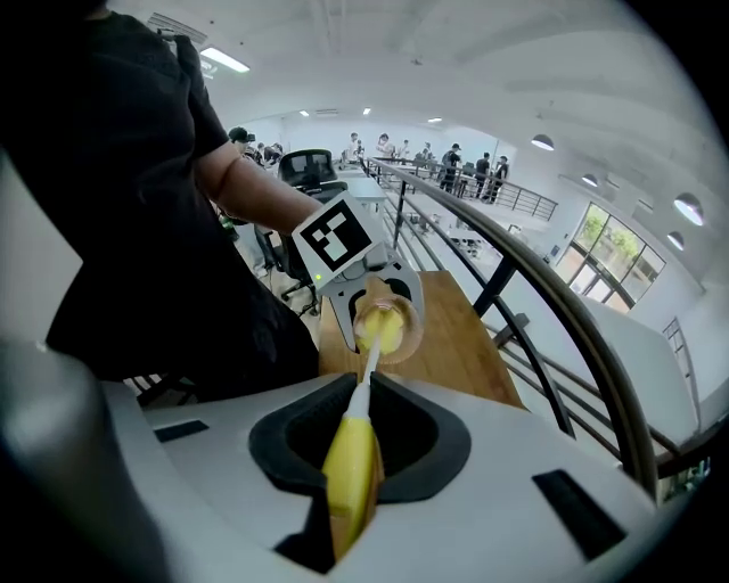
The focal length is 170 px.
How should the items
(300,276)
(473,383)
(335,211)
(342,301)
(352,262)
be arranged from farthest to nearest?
1. (300,276)
2. (473,383)
3. (342,301)
4. (352,262)
5. (335,211)

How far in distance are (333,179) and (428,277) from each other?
827 millimetres

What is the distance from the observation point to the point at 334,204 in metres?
0.144

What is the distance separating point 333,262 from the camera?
167 millimetres

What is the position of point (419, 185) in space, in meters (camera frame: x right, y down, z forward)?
(0.464, -0.837, 1.210)

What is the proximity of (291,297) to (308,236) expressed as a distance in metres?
1.788

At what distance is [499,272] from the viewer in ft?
1.946

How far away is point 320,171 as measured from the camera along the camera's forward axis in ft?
2.872

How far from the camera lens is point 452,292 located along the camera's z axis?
0.728 m

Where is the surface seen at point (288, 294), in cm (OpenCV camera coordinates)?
(-80.9, 5.6, 180.7)

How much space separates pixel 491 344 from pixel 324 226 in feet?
2.302

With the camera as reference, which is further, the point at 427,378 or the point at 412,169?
the point at 412,169

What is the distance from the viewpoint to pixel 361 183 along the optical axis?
2.222 m

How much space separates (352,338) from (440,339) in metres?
0.456

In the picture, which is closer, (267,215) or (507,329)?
(267,215)

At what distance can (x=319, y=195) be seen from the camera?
37.78 inches

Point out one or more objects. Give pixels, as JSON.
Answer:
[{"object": "brush", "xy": [367, 376]}]

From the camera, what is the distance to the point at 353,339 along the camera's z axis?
227mm
